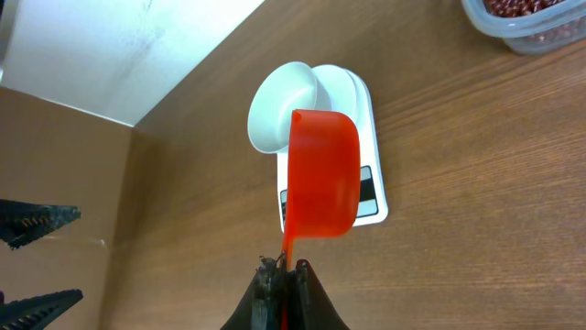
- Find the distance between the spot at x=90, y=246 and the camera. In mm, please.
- 862 mm
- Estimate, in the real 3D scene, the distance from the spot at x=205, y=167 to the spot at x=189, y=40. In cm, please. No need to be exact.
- 34 cm
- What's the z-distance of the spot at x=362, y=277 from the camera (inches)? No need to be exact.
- 13 in
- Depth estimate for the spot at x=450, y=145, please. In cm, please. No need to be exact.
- 30 cm
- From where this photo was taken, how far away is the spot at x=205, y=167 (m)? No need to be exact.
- 0.63 m
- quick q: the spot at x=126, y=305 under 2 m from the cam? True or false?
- true
